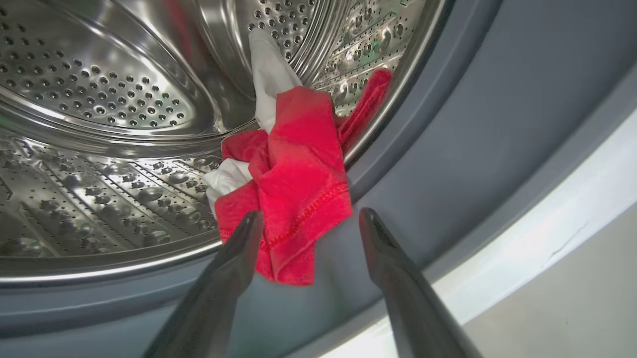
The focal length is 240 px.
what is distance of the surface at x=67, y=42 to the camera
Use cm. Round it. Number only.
24

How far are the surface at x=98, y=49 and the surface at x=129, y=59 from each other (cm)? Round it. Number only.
3

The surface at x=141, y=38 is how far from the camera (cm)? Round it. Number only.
27

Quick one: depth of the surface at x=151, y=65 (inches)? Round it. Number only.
11

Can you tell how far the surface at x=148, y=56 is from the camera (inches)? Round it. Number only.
11

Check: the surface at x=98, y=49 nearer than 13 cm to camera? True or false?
false

